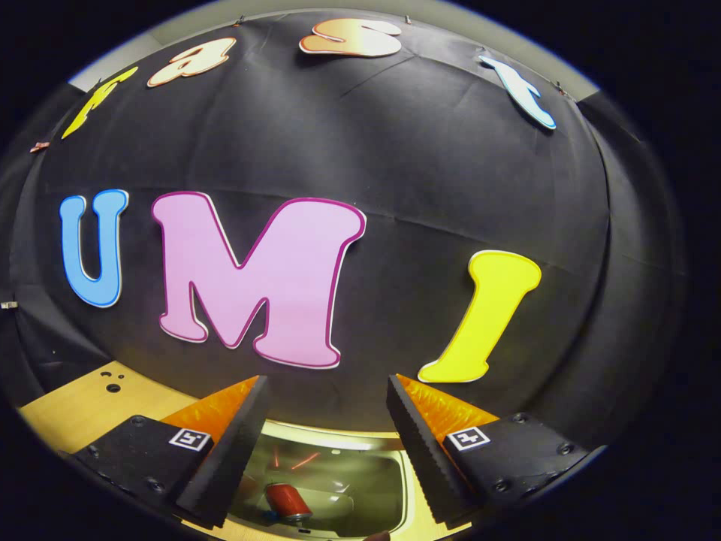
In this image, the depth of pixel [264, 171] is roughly 29.4 centimeters.
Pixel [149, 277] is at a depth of 31.0 centimeters.
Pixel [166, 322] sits 33.6 centimeters from the camera.
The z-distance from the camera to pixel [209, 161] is 27.9 centimeters.
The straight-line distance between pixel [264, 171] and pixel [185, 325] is 33.3 centimeters.
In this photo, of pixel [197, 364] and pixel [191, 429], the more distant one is pixel [197, 364].
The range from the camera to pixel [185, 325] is 34.0 centimeters.
